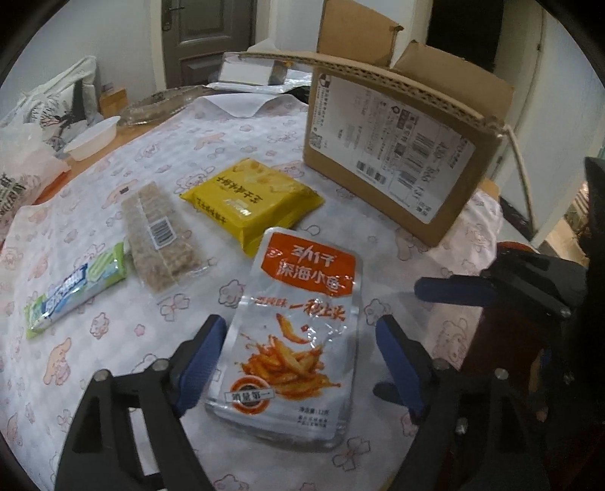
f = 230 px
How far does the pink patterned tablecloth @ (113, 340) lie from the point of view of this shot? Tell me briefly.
10.6cm from the camera.
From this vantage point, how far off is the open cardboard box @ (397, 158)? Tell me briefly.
Maybe 14.8cm.
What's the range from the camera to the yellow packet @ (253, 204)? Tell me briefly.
Looks like 16.2cm.
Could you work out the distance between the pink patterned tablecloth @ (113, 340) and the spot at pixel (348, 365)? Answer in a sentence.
My estimate is 14.8cm.
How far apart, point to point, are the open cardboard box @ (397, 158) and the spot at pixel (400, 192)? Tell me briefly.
2.7cm
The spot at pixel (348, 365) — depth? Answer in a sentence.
That's 11.5cm.
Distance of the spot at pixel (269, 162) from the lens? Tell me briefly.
Somewhere near 23.1cm.
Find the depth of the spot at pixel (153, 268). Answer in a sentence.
That's 13.5cm.
